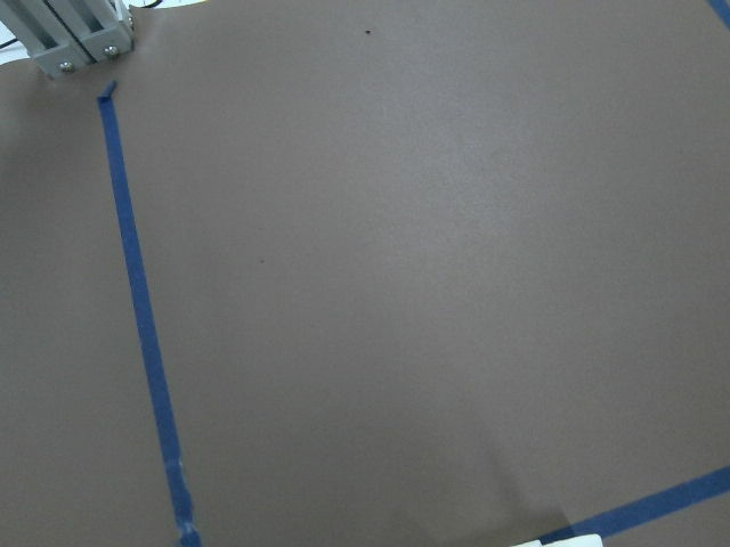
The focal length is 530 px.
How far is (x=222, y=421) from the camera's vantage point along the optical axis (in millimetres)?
279

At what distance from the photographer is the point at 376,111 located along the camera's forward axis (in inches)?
13.23

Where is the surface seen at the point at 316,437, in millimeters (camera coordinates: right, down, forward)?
(-26, 85, 271)

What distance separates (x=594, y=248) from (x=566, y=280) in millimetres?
25

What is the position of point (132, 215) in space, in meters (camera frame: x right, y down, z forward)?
(-0.146, -0.035, 0.329)

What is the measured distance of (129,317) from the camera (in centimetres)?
30.6

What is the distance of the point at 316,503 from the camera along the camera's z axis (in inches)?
10.24

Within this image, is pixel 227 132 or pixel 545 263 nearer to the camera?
pixel 545 263

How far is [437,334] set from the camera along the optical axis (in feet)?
0.927

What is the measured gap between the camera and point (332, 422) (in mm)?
273

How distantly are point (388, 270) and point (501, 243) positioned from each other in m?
0.065

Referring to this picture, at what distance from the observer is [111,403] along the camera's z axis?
28.9 centimetres

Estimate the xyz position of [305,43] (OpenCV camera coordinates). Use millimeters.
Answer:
(-42, -157, 362)

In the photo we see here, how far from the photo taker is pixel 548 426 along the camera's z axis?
0.260 m

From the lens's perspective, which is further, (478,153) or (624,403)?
(478,153)

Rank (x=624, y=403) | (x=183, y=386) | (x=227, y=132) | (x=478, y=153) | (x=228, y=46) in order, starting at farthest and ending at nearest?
(x=228, y=46), (x=227, y=132), (x=478, y=153), (x=183, y=386), (x=624, y=403)

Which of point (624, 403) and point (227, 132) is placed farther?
point (227, 132)

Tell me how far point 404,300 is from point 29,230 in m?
0.243

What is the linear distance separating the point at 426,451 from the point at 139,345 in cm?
16.9

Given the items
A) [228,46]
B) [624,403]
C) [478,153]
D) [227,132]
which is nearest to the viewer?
[624,403]

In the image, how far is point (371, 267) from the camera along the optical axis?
0.300 metres

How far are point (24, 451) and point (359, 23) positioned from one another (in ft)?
1.094

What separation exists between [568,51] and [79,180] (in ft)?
1.069
